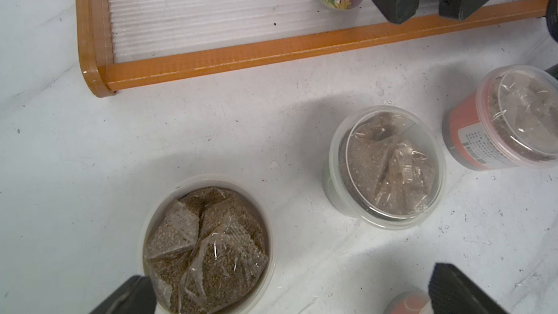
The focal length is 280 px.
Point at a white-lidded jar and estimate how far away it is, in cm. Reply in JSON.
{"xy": [384, 171], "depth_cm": 18.0}
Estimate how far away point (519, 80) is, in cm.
21.7
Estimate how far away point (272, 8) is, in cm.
27.6
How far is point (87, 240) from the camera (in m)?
0.198
